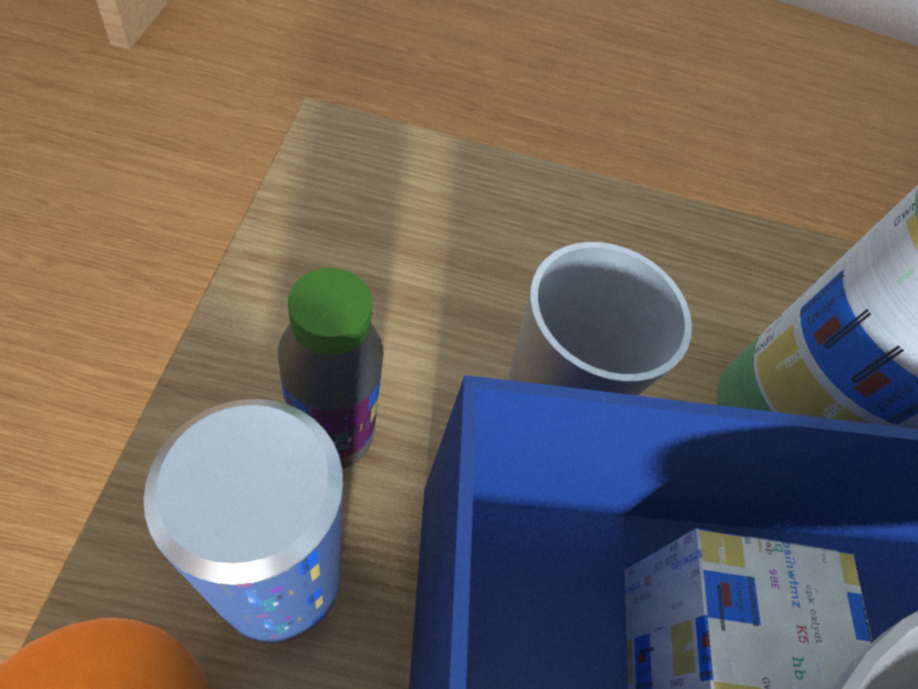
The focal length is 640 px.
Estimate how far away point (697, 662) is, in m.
0.232
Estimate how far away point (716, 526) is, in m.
0.334
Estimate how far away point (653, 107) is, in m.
1.807
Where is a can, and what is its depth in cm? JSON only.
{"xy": [252, 515], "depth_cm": 17.2}
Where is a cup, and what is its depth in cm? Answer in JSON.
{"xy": [601, 321], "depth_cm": 32.0}
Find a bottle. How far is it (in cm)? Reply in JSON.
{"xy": [333, 358], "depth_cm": 23.8}
